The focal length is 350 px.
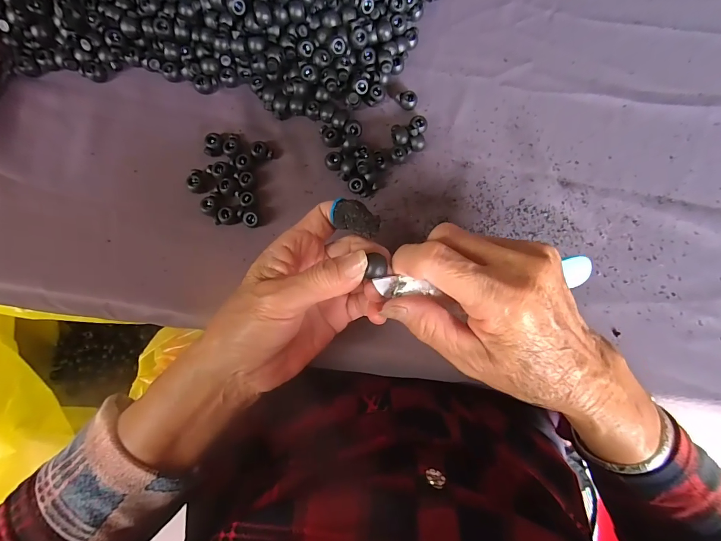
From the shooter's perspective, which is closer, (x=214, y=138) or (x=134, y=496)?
(x=134, y=496)

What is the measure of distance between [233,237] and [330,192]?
0.297ft

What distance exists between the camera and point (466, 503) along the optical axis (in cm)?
20.7

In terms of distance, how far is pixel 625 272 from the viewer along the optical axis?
30.8 cm

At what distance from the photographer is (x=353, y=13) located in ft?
1.001

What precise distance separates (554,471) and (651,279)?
191 mm

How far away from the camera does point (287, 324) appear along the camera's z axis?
200mm

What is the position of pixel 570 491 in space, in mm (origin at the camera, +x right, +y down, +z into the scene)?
(188, 198, 318)

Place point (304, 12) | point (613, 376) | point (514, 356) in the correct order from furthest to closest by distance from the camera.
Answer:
1. point (304, 12)
2. point (613, 376)
3. point (514, 356)

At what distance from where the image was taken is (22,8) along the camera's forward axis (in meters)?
0.300

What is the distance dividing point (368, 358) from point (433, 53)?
0.946ft

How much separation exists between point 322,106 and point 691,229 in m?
0.345

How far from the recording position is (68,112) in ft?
1.028

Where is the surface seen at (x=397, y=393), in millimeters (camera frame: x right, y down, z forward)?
(32, 104, 300)

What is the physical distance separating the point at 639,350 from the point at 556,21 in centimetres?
31.8

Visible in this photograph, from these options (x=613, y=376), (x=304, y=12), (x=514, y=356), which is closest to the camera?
(x=514, y=356)

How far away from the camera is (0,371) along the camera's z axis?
1.342 feet

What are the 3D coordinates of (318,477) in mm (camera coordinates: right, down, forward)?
(-27, 133, 228)

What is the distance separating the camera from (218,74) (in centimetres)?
31.1

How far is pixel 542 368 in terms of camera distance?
17.8 cm

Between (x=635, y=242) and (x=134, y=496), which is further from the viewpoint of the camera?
(x=635, y=242)

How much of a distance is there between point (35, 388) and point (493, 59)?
0.641 meters
